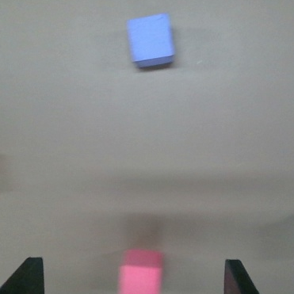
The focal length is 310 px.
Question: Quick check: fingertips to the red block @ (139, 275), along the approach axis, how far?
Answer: 0.299 metres

